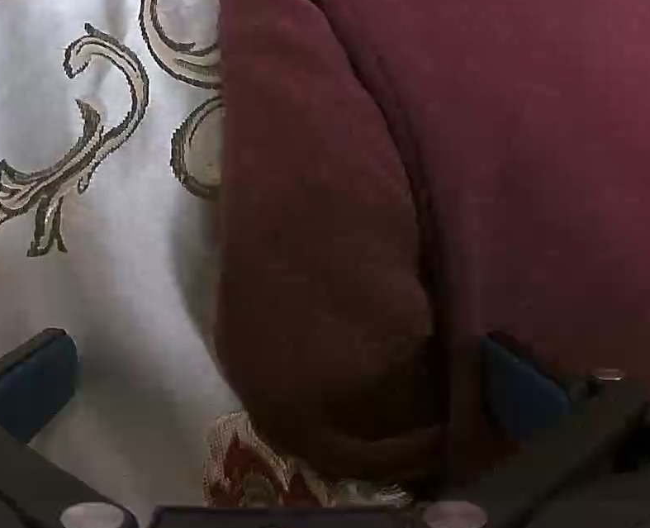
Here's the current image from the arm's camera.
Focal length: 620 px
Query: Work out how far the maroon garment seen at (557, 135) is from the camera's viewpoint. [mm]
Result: Approximately 190 mm.
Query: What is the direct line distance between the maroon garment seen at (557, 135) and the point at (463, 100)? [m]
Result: Approximately 0.034 m.
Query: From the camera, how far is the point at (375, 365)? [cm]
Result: Approximately 15.2 cm.
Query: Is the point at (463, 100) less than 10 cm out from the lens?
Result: No.
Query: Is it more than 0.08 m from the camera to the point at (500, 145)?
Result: Yes.
